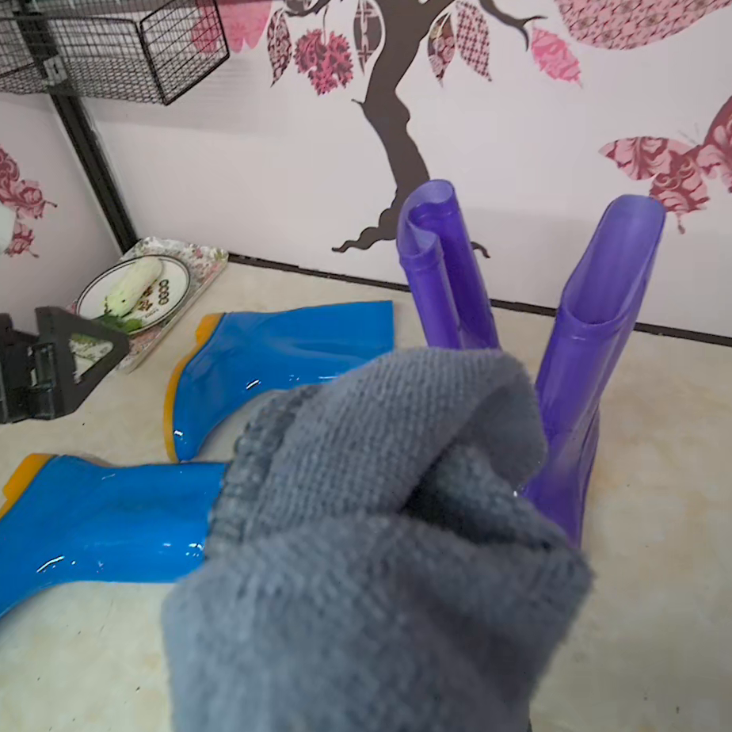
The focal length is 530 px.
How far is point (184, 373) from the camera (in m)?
0.677
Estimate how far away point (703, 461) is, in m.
0.568
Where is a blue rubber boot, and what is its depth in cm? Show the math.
Location: (256, 352)
Edge pixels: (165, 406), (355, 302)
Size in the image = sqrt((355 - 165)**2 + (406 - 302)**2) = 217 px
Actual size ~ 30.3 cm
Distance = focal length * actual size / size in the image = 530 * 30.3 / 217 = 74.0 cm
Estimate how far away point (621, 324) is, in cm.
35.4
